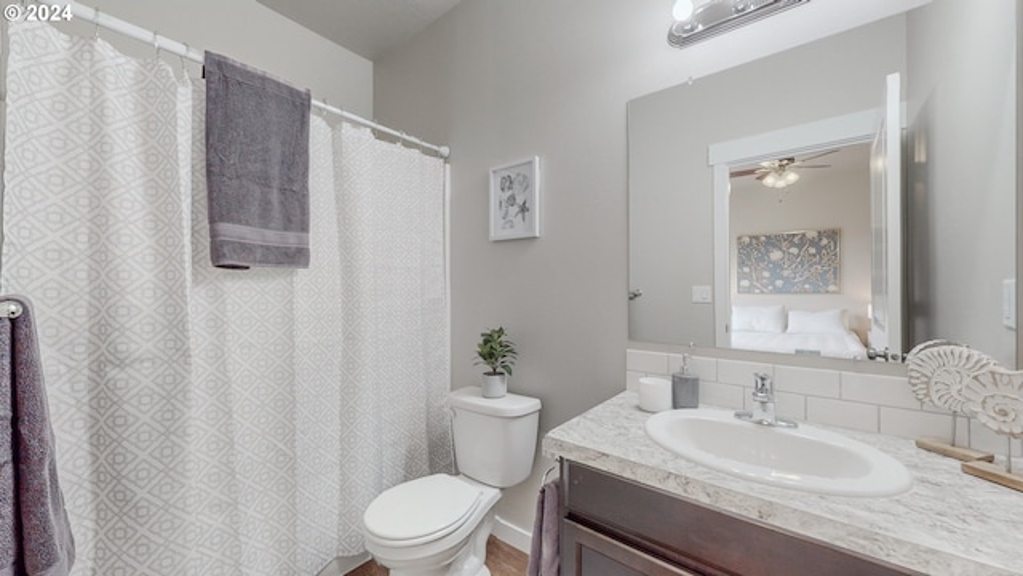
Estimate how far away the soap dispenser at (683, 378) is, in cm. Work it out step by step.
Opposite edges: (685, 353), (686, 408)
Real span: about 16.7 cm
Span in the image = sqrt((686 - 685)^2 + (408 - 353)^2) = 55 px
Focal length: about 410 px
Distance = focal length * real span / span in the image = 410 * 16.7 / 55 = 124.5 cm
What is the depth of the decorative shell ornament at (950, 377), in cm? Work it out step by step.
Opposite edges: (905, 362), (996, 363)
Real span: about 18.9 cm
Span in the image = sqrt((996 - 905)^2 + (363 - 362)^2) = 91 px
Distance = focal length * real span / span in the image = 410 * 18.9 / 91 = 85.2 cm
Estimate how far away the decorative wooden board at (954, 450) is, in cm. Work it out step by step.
Opposite edges: (914, 442), (993, 461)
Real span: about 17.5 cm
Span in the image = sqrt((993 - 914)^2 + (461 - 442)^2) = 81 px
Distance = focal length * real span / span in the image = 410 * 17.5 / 81 = 88.6 cm
